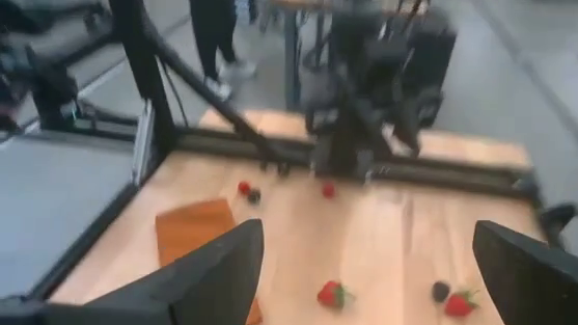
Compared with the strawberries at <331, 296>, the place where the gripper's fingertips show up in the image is higher.
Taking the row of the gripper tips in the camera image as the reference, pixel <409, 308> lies below it.
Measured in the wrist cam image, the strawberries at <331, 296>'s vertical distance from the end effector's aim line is 9.5 inches down.
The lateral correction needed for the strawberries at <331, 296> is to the left.
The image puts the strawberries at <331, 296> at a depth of 17.8 inches.
